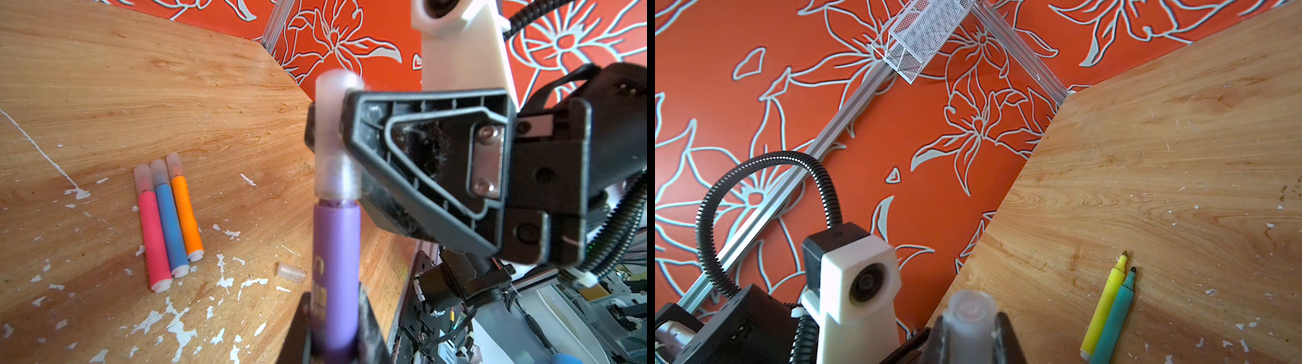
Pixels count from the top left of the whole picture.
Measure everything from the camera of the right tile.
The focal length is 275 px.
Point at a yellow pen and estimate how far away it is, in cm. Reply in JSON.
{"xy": [1103, 306], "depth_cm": 30.7}
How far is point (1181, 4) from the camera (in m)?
0.483
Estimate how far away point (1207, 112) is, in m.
0.370
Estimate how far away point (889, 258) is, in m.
0.142
